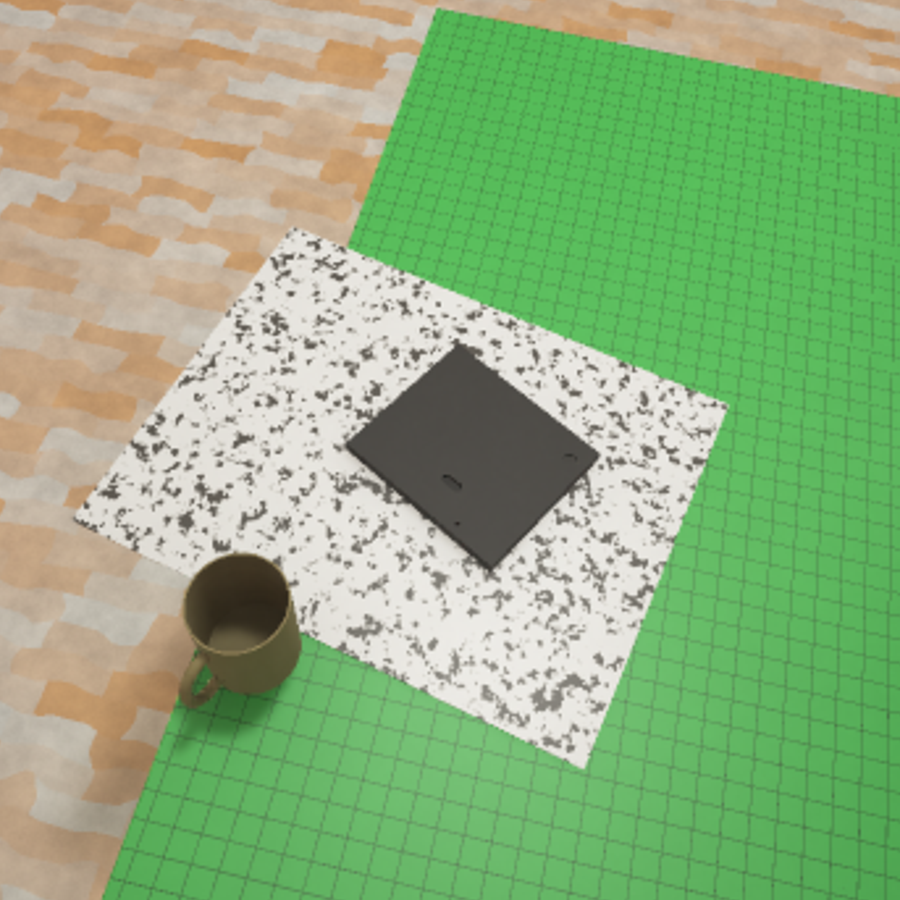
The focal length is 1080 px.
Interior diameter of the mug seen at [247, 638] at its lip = 3.1 inches
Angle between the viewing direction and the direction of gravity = 29°
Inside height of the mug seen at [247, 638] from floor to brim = 4.1 inches
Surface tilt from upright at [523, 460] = 90°
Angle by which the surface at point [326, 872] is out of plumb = 90°
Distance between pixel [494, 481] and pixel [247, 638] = 10.1 inches
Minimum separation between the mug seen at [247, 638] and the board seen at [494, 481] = 5.8 inches
